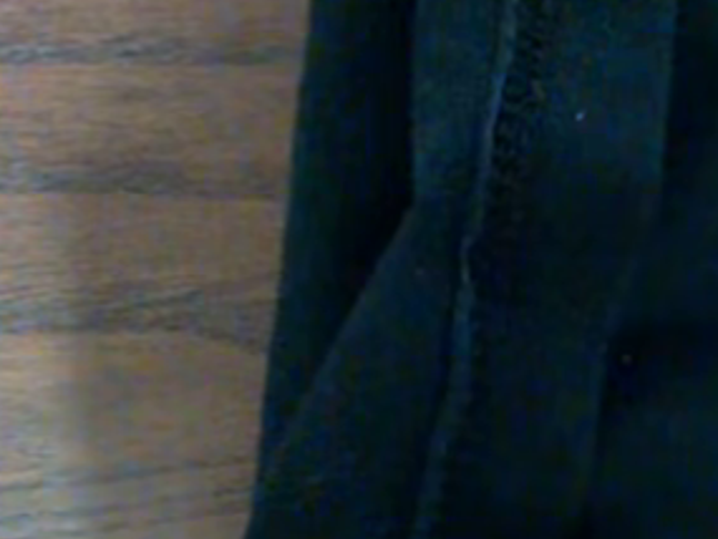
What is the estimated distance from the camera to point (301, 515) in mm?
93

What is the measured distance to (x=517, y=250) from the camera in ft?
0.297

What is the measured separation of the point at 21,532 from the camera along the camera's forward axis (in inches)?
3.90

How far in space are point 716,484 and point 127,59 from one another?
8.2 cm

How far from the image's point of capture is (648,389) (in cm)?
9.2

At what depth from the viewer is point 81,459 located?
98mm

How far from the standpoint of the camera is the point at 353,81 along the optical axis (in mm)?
92

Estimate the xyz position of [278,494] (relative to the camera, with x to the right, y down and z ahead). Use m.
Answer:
(-0.009, 0.025, 0.093)

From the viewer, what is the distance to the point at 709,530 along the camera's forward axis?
0.091 meters

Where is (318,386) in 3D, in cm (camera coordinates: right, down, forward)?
(-0.4, 1.3, 9.3)

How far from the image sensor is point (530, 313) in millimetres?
91

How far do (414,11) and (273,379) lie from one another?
0.043m

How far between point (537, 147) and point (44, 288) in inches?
2.19

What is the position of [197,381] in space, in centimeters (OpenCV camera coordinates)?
(-1.7, 1.3, 9.6)

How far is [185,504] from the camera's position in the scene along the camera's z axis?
0.097m

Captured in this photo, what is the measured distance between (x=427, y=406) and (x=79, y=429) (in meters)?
0.038

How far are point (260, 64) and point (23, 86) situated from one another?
0.97 inches
